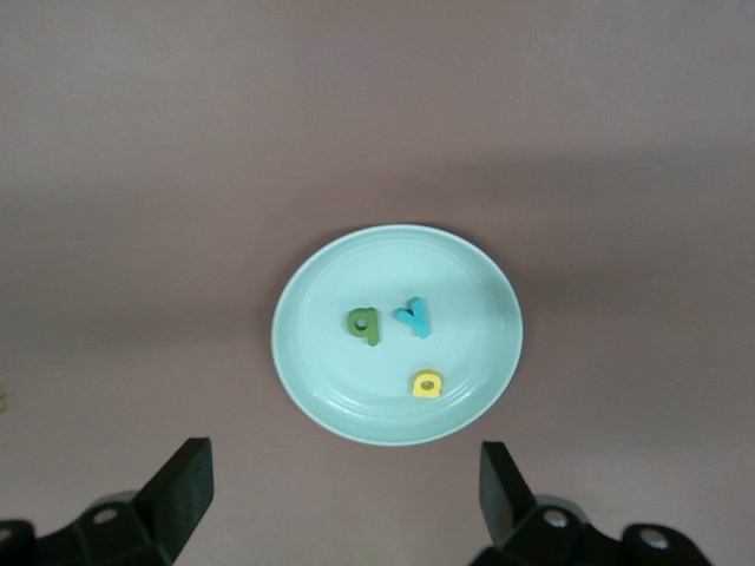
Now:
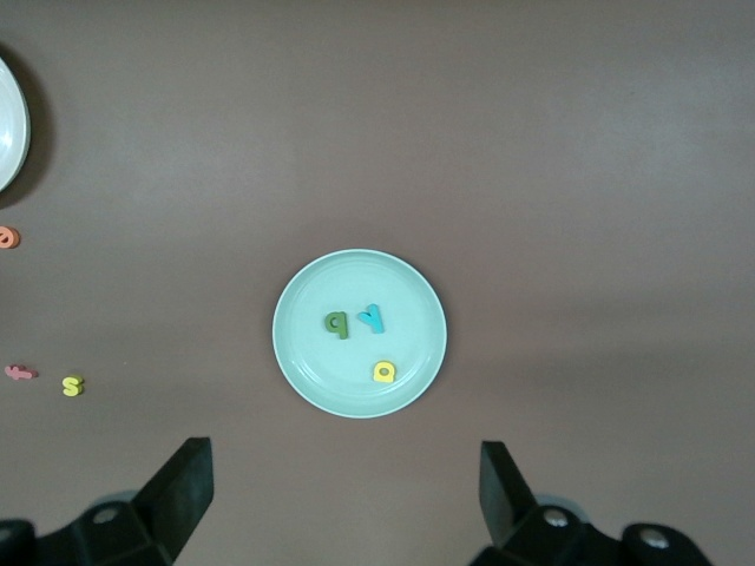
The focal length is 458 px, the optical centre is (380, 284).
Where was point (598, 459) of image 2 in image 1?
[682, 475]
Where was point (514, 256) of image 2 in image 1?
[624, 231]
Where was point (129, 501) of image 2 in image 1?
on the gripper
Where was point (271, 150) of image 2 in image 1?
[259, 54]
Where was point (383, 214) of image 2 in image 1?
[439, 165]
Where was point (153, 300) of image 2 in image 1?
[88, 290]
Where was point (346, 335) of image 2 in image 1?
[376, 339]
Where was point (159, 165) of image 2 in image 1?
[67, 76]
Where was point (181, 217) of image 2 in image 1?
[115, 165]
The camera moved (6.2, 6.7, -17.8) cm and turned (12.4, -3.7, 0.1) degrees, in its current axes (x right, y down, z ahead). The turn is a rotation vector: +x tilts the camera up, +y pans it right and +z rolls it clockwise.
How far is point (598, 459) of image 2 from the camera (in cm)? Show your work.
Match in image 1: (682, 475)
Lens distortion: small
With the camera's turn undone = (682, 475) rotated by (-12.4, 3.7, -0.1) degrees = (771, 619)
Parallax in x = 771 − 598 = 173 px
Pixels from centre = 771 − 380 = 391 px
Depth = (focal length × move right − pixels from centre × move ahead) ÷ parallax = (458 × 6.2 − 391 × (-17.8)) ÷ 173 = (2839.6 − (-6959.8)) ÷ 173 = 9799.4 ÷ 173 = 56.6 cm
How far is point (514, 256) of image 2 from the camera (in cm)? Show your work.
Match in image 1: (624, 231)
Lens distortion: small
With the camera's turn undone = (624, 231) rotated by (-12.4, 3.7, -0.1) degrees = (663, 330)
Parallax in x = 663 − 514 = 149 px
Pixels from centre = 663 − 380 = 283 px
Depth = (focal length × move right − pixels from centre × move ahead) ÷ parallax = (458 × 6.2 − 283 × (-17.8)) ÷ 149 = (2839.6 − (-5037.4)) ÷ 149 = 7877 ÷ 149 = 52.9 cm
